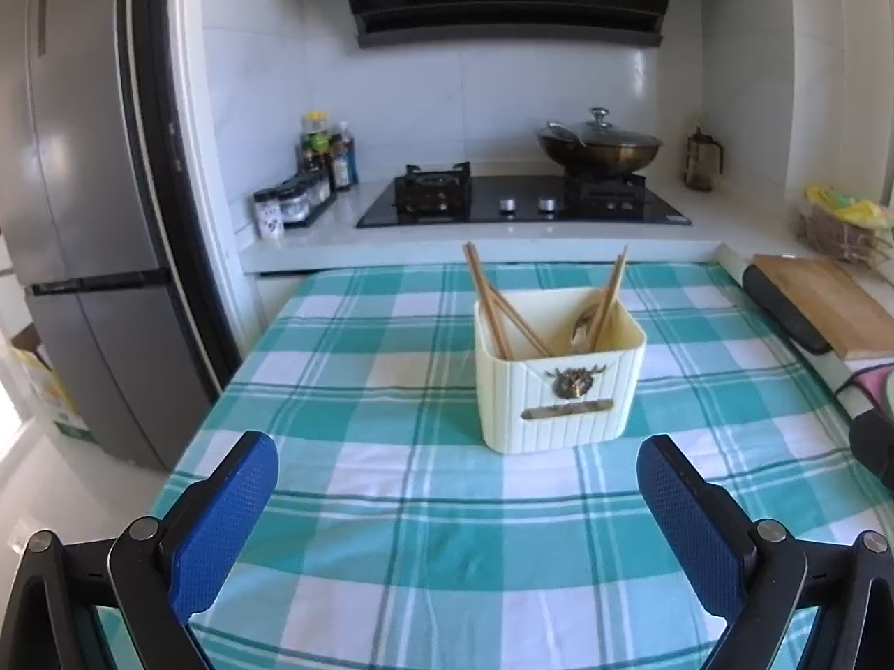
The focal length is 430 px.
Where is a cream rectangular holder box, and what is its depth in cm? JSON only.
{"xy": [537, 402], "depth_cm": 39.7}
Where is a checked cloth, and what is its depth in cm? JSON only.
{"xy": [406, 556], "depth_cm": 33.6}
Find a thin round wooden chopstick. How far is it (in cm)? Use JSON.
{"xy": [467, 248], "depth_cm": 47.3}
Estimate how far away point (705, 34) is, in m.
0.971
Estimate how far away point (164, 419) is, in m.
1.065
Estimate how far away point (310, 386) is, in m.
0.549
